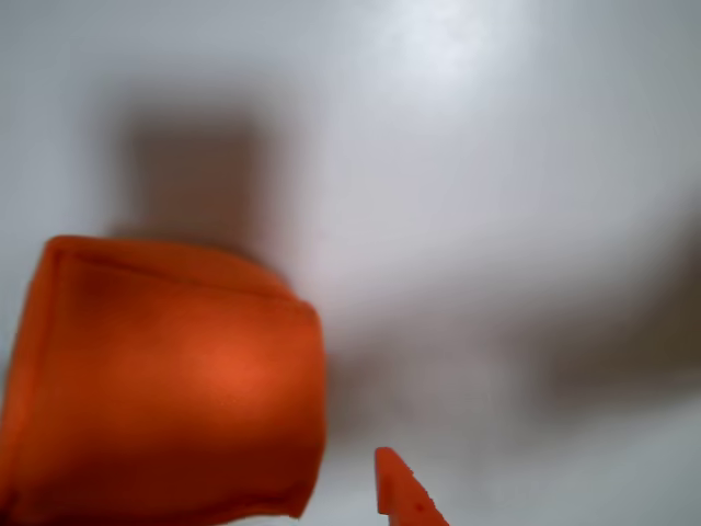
The camera sees pixel (231, 107) at a depth of 3.6 inches.
In camera coordinates, pixel (632, 139) has a depth of 4.0 inches.
Pixel (280, 112) appears at a camera distance of 3.7 inches.
The distance separating pixel (231, 107) and pixel (280, 112) is roughly 0.5 inches.
